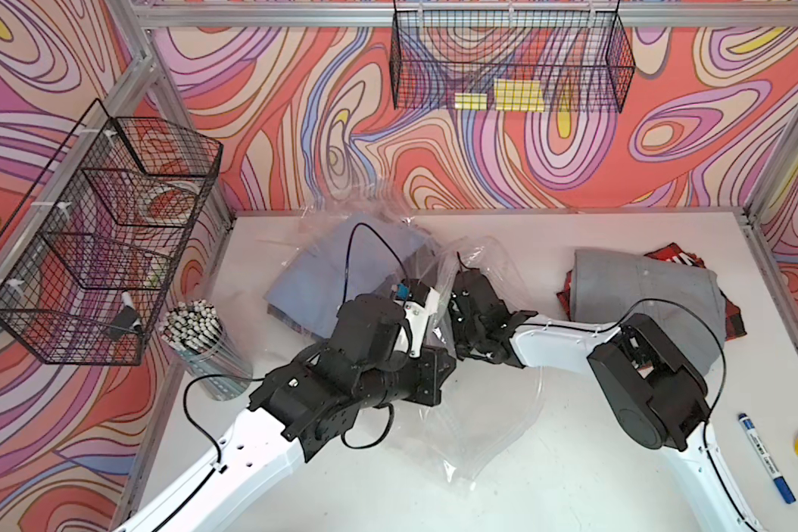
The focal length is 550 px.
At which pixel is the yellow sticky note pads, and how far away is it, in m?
(509, 98), 0.847 m
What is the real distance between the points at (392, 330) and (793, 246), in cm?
94.6
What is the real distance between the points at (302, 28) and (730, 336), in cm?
93.0
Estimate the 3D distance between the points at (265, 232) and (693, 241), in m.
0.953
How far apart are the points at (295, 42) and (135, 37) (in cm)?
25.4
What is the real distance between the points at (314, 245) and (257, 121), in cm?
28.8
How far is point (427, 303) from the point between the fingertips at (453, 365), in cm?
11.5
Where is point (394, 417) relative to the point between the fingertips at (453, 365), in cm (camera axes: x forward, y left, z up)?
-9.0, 6.9, -4.5
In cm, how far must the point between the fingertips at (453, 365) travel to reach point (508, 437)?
16.3
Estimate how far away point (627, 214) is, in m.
1.260
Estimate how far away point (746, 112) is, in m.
1.094
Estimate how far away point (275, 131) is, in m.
1.111
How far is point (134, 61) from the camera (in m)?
0.938
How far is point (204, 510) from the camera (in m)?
0.438
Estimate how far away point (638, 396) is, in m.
0.598
